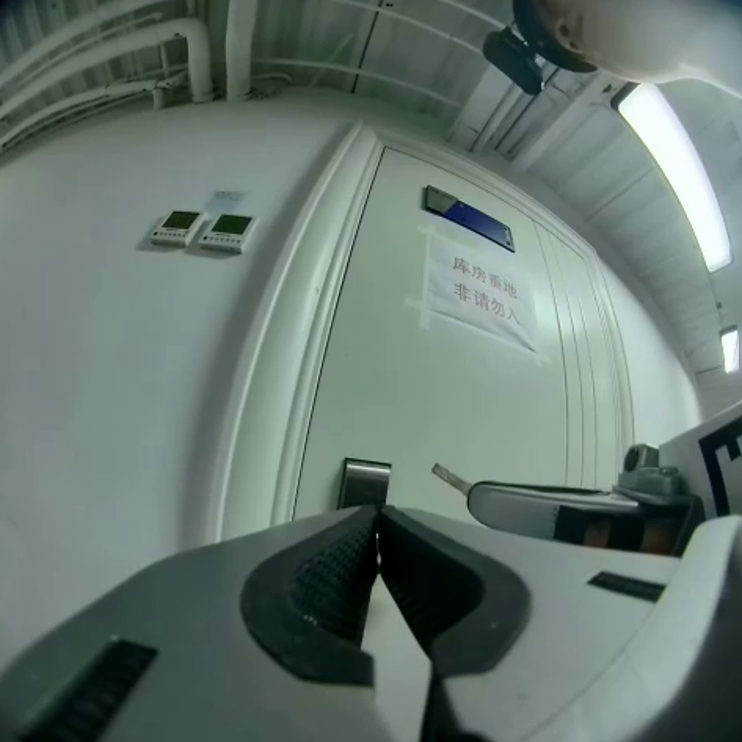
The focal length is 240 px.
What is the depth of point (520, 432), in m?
0.420
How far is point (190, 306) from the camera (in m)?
0.305
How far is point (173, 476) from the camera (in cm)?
25.5
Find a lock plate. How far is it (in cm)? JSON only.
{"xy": [367, 480], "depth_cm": 32.1}
